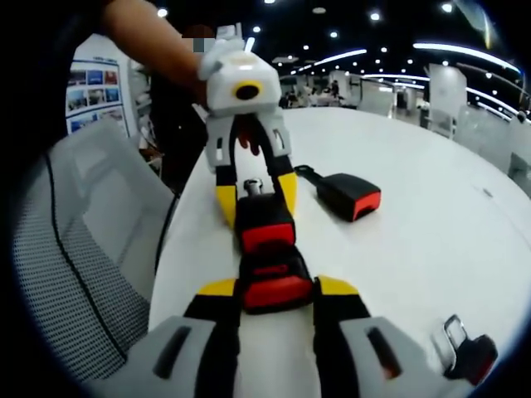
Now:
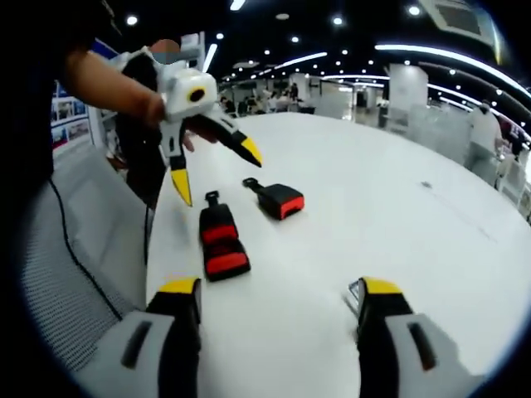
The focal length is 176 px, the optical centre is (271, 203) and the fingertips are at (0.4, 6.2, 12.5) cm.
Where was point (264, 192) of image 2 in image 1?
[328, 183]
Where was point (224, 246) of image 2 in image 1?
[274, 258]
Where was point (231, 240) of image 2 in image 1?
[286, 246]
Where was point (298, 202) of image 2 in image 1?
[374, 200]
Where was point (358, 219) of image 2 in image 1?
[436, 227]
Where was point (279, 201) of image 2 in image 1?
[351, 195]
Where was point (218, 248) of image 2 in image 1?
[265, 261]
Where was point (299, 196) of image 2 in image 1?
[376, 191]
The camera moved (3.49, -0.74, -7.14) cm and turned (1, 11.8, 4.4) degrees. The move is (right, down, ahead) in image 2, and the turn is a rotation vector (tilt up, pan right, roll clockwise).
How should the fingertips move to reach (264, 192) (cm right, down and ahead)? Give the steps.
Same point in image 1: (328, 183)
Lens distortion: too large to triangulate
Depth ≈ 28.6 cm
Right of the camera = (x − centre x) × depth / focal length = (264 − 271) × 28.6 / 176 = -1.1 cm
Down from the camera = (y − centre y) × depth / focal length = (192 − 203) × 28.6 / 176 = -1.8 cm
Offset = (right, down, depth) − fingertips = (-1.1, -1.8, 28.6) − (0.4, 6.2, 12.5) = (-1.5, -8.0, 16.1) cm
Is that point where the fingertips would close? no
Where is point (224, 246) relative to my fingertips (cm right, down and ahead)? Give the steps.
Same point in image 1: (274, 258)
Lens distortion: too large to triangulate
Depth ≈ 18.8 cm
Right of the camera ≈ -5.2 cm
Down from the camera ≈ 4.8 cm
Offset = (right, down, depth) − fingertips = (-5.2, 4.8, 18.8) − (0.4, 6.2, 12.5) = (-5.6, -1.4, 6.3) cm
Is that point where the fingertips would close? no
